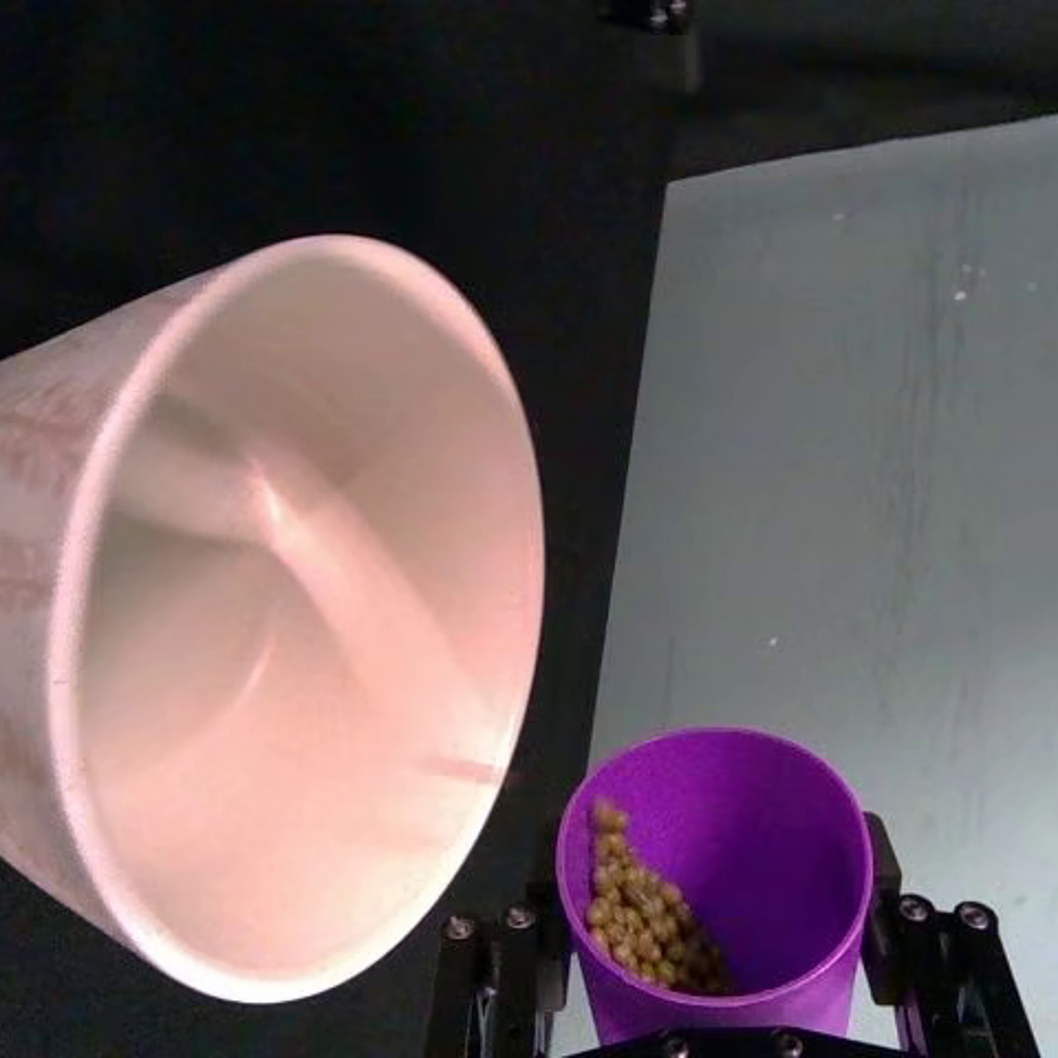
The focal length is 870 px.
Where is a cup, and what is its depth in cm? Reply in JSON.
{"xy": [245, 516], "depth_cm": 20.8}
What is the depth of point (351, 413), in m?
0.20
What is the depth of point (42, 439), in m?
0.11
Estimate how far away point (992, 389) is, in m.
0.74
